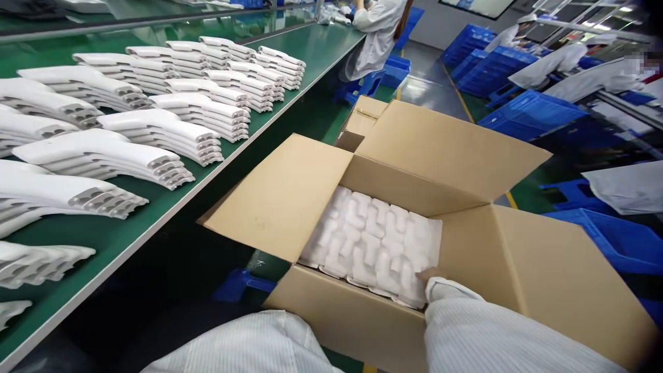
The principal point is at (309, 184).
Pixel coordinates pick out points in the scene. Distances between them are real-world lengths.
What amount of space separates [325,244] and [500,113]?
11.312 ft

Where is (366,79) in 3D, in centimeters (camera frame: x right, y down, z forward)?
(57.3, -139.9, 162.6)

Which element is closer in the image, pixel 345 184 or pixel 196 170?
pixel 196 170

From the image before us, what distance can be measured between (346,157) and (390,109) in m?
0.224

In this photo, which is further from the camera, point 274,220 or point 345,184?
point 345,184

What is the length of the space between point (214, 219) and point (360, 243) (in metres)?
0.529

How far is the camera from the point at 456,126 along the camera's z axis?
1.450 ft

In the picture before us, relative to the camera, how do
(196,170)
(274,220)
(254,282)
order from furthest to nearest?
1. (254,282)
2. (274,220)
3. (196,170)

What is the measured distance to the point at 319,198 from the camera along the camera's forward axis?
0.388m

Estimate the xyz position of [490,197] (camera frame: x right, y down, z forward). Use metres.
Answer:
(0.600, 0.061, 0.534)

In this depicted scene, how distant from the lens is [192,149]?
252mm

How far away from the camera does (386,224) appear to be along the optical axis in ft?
2.256

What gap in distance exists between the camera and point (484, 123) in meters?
2.301

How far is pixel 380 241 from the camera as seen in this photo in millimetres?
642

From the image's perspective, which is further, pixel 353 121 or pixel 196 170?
pixel 353 121

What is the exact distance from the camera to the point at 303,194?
381mm

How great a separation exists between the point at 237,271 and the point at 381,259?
27.47 inches

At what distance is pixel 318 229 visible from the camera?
613 mm

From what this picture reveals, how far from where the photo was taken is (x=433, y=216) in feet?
2.357

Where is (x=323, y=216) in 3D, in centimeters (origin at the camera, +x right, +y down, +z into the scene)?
(5.7, 16.9, 63.5)

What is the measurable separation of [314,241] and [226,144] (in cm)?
50.3

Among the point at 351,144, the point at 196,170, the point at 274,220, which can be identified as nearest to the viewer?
the point at 196,170

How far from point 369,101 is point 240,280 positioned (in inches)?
47.89
